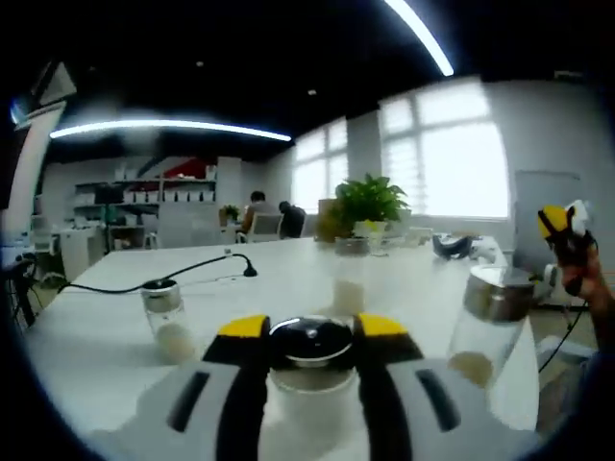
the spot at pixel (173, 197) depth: 3.896 meters
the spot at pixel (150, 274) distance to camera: 0.415 meters
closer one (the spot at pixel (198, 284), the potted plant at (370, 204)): The spot at pixel (198, 284)
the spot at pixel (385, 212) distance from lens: 0.949 meters
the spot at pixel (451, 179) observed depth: 1.917 meters
